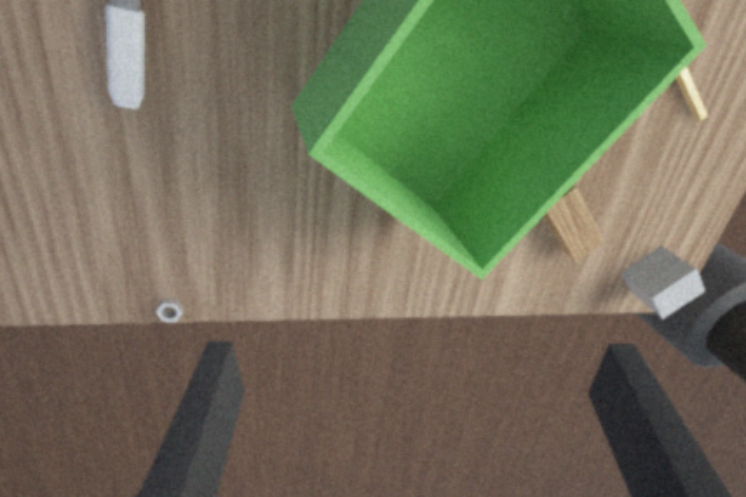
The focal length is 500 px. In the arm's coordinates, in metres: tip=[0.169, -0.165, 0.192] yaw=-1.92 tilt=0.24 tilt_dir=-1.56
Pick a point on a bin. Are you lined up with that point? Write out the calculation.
Bin: at (488, 98)
Where the gripper would land: (315, 140)
Error right in the picture ≈ 0.096 m
Error up in the picture ≈ 0.017 m
Picture right, in the arm's axes = (cos(yaw), sin(yaw)) = (cos(-1.92), sin(-1.92)) = (-0.342, -0.940)
Picture up, in the arm's axes = (-sin(yaw), cos(yaw)) = (0.940, -0.342)
Move = error right × picture right + error up × picture up = 0.096 × (-0.342, -0.940) + 0.017 × (0.940, -0.342) = (-0.017, -0.096) m
Target = tip + move = (0.169, -0.165) + (-0.017, -0.096) = (0.152, -0.261) m
Distance to move = √((-0.017)² + (-0.096)²) = 0.097 m
Lined up (within 0.02 m)? 0.097 ≥ 0.02, so no
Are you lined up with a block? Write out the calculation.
Block: at (574, 225)
Where the gripper would land: (315, 140)
Error right in the picture ≈ 0.159 m
Error up in the picture ≈ -0.058 m
Picture right, in the arm's axes = (cos(yaw), sin(yaw)) = (cos(-1.92), sin(-1.92)) = (-0.342, -0.940)
Picture up, in the arm's axes = (-sin(yaw), cos(yaw)) = (0.940, -0.342)
Move = error right × picture right + error up × picture up = 0.159 × (-0.342, -0.940) + (-0.058) × (0.940, -0.342) = (-0.109, -0.130) m
Target = tip + move = (0.169, -0.165) + (-0.109, -0.130) = (0.060, -0.295) m
Distance to move = √((-0.109)² + (-0.130)²) = 0.170 m
Lined up (within 0.02 m)? 0.170 ≥ 0.02, so no
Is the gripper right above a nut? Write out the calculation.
Nut: at (169, 314)
Where the gripper would land: (315, 140)
Error right in the picture ≈ -0.097 m
Error up in the picture ≈ -0.098 m
Picture right, in the arm's axes = (cos(yaw), sin(yaw)) = (cos(-1.92), sin(-1.92)) = (-0.342, -0.940)
Picture up, in the arm's axes = (-sin(yaw), cos(yaw)) = (0.940, -0.342)
Move = error right × picture right + error up × picture up = -0.097 × (-0.342, -0.940) + (-0.098) × (0.940, -0.342) = (-0.059, 0.125) m
Target = tip + move = (0.169, -0.165) + (-0.059, 0.125) = (0.110, -0.040) m
Distance to move = √((-0.059)² + 0.125²) = 0.138 m
Lined up (within 0.02 m)? 0.138 ≥ 0.02, so no
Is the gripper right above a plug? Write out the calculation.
Plug: at (126, 42)
Where the gripper would land: (315, 140)
Error right in the picture ≈ -0.080 m
Error up in the picture ≈ 0.051 m
Picture right, in the arm's axes = (cos(yaw), sin(yaw)) = (cos(-1.92), sin(-1.92)) = (-0.342, -0.940)
Picture up, in the arm's axes = (-sin(yaw), cos(yaw)) = (0.940, -0.342)
Move = error right × picture right + error up × picture up = -0.080 × (-0.342, -0.940) + 0.051 × (0.940, -0.342) = (0.075, 0.058) m
Target = tip + move = (0.169, -0.165) + (0.075, 0.058) = (0.244, -0.107) m
Distance to move = √(0.075² + 0.058²) = 0.095 m
Lined up (within 0.02 m)? 0.095 ≥ 0.02, so no
